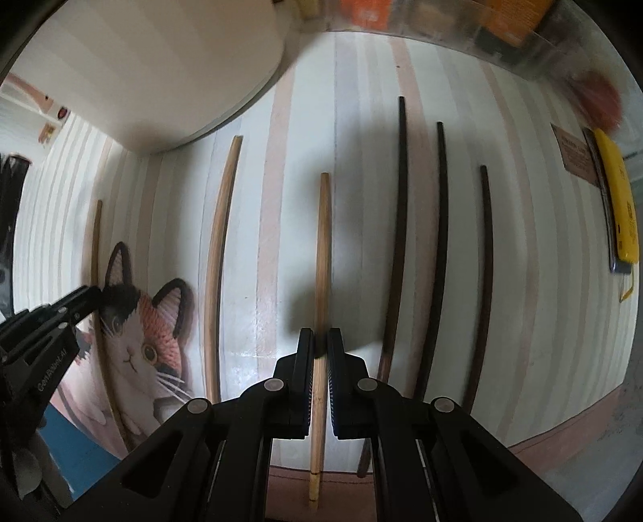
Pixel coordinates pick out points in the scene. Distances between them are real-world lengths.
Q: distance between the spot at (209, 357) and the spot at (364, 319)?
3.6 inches.
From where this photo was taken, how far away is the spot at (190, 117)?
4.3 inches.
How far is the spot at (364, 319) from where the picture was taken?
4.9 inches.
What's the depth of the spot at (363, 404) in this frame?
2.8 inches.
